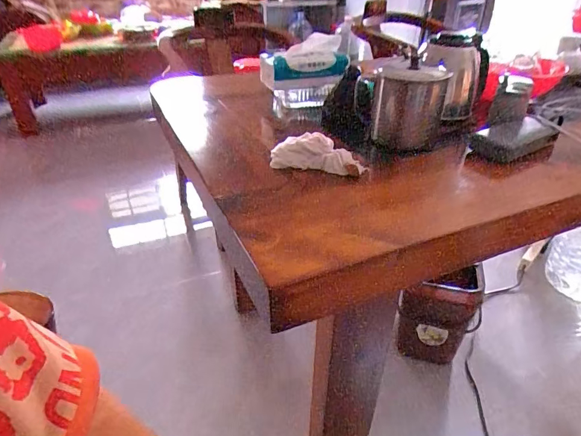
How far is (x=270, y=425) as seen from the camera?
1174mm

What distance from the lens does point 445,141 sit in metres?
0.782

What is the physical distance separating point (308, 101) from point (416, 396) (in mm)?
842

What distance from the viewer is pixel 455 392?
1.130 metres

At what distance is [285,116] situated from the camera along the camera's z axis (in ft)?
2.802

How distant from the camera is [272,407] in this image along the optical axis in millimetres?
1209

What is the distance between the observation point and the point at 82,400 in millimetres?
279

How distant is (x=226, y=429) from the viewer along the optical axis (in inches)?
46.33

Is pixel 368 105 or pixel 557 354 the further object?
pixel 557 354

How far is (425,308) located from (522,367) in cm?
42.7

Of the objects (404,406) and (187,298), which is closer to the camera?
(404,406)

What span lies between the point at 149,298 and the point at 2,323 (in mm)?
1295

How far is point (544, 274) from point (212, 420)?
1.272 meters

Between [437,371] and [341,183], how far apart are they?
2.673ft

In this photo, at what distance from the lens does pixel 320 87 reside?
838mm

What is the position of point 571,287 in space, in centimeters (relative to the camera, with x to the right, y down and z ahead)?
(101.0, 25.1, 147.0)

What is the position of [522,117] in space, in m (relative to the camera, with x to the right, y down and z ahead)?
(0.409, -0.178, 0.721)

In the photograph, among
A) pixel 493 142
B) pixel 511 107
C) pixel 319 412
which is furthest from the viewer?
pixel 319 412

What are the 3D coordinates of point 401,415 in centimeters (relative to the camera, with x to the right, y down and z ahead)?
(30.1, 53.4, 110.5)

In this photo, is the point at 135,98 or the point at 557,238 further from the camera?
the point at 135,98

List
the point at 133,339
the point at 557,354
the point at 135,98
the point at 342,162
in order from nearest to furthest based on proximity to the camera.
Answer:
the point at 342,162 → the point at 133,339 → the point at 557,354 → the point at 135,98

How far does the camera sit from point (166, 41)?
1569 millimetres

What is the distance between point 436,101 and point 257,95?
0.382 m
